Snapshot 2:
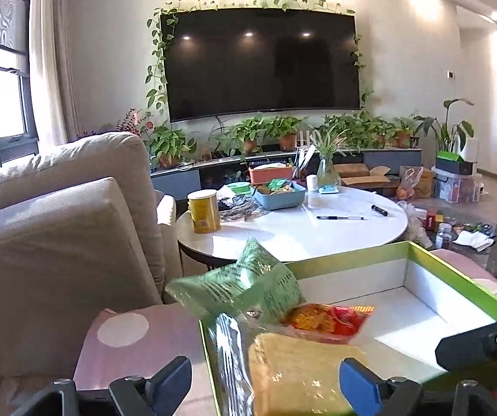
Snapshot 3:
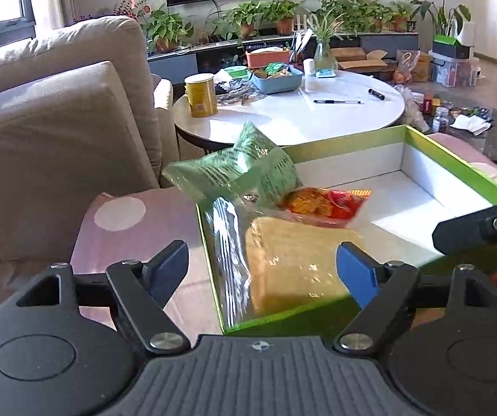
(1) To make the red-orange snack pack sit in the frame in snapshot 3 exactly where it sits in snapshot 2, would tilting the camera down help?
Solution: No
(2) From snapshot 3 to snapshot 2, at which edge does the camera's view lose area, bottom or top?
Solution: Bottom
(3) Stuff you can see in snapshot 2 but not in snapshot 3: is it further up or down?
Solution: Up
